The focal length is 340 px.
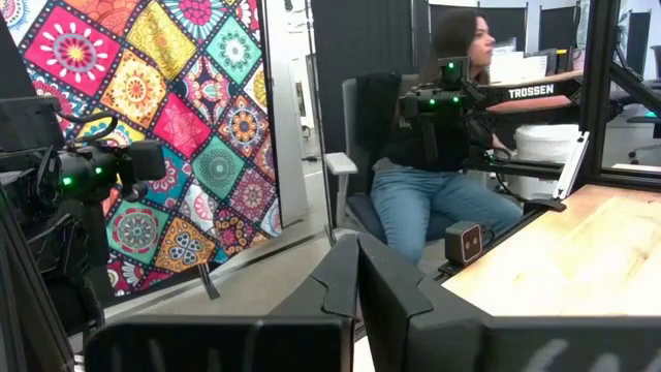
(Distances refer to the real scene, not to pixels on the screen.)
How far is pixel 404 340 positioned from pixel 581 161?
2.616 feet

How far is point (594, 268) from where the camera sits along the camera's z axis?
1.325 ft

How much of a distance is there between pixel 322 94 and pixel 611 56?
163.9 cm

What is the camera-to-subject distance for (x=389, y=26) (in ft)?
7.599

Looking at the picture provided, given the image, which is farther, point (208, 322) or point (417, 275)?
point (417, 275)

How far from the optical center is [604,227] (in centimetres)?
49.0

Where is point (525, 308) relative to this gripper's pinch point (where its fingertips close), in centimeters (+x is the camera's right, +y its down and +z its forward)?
(20.1, 10.9, 24.3)

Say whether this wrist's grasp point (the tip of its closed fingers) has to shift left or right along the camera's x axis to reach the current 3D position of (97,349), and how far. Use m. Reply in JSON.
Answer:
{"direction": "left", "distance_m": 0.035}

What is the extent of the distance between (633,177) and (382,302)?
2.650 feet

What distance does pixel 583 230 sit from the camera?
488mm

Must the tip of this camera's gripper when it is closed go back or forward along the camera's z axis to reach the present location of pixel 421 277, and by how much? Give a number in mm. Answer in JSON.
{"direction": "back", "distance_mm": 37}

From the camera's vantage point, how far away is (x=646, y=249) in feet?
1.401

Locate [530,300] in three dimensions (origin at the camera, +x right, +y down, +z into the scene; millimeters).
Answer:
(225, 123, 365)

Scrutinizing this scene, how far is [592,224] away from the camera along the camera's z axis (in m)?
0.504

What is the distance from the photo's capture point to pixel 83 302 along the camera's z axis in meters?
0.404

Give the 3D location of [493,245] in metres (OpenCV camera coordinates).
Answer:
(0.241, 0.083, 0.482)

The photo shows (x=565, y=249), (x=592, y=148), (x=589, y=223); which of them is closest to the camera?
(x=565, y=249)

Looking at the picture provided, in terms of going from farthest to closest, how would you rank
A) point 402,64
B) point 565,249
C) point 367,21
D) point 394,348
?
point 402,64, point 367,21, point 565,249, point 394,348

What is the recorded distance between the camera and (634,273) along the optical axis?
1.259ft

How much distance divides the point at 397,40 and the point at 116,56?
1.873 meters

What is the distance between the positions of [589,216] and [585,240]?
3.67 inches

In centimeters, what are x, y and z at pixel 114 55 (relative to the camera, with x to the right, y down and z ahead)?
(-67.2, -42.0, 104.2)

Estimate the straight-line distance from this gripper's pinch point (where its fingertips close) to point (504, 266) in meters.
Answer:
0.400

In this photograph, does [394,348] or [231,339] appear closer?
[231,339]

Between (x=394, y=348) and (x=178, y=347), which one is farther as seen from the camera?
(x=394, y=348)

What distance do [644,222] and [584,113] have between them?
0.254 metres

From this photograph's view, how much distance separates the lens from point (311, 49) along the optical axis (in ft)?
6.612
